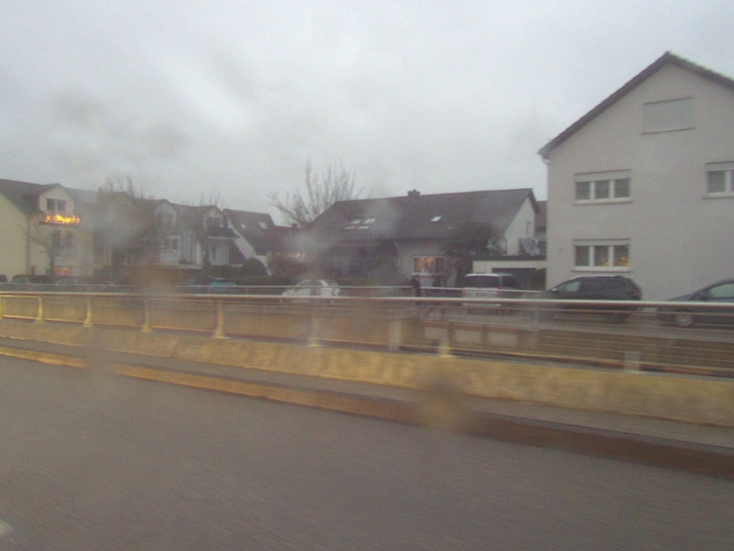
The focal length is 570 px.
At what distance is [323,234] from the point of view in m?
21.1

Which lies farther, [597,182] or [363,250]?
[363,250]

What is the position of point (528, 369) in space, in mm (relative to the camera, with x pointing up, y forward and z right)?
(-2307, 14458, 4073)

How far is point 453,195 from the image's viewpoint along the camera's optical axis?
44365mm

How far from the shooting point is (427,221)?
1620 inches

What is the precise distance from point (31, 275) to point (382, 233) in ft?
95.4

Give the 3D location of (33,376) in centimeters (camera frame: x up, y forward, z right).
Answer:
(-148, 842, -506)

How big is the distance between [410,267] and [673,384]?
1112 inches

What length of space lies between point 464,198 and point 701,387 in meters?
31.8

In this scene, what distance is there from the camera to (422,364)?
16.2 m

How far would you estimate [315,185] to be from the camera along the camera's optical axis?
65.9 feet

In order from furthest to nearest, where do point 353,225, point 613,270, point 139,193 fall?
1. point 139,193
2. point 613,270
3. point 353,225

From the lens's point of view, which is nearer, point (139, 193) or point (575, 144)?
point (575, 144)

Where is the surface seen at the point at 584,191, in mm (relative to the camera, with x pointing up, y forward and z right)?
(3516, 24539, 9336)

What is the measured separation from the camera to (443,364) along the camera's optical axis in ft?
51.9

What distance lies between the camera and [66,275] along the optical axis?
47.8 meters

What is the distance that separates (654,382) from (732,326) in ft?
28.3

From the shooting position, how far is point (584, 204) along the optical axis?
24.3 m

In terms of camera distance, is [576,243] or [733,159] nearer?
[733,159]

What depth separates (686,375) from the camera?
40.7 ft

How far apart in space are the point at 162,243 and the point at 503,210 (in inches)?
1083

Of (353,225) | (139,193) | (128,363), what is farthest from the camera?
(139,193)

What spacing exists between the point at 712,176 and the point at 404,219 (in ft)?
75.7
